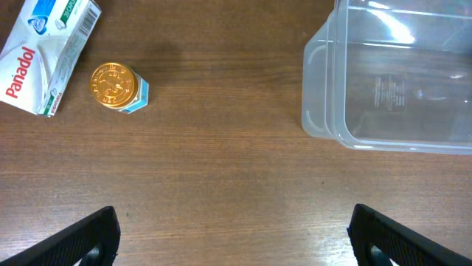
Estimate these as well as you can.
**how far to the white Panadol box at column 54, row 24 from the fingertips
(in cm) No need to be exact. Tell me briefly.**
The distance from the fingertips to the white Panadol box at column 54, row 24 is 25cm.

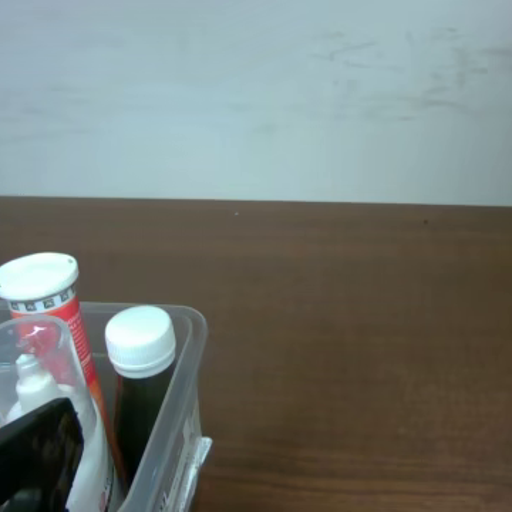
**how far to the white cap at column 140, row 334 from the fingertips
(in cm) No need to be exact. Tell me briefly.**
The distance from the fingertips to the white cap at column 140, row 334 is 13cm.

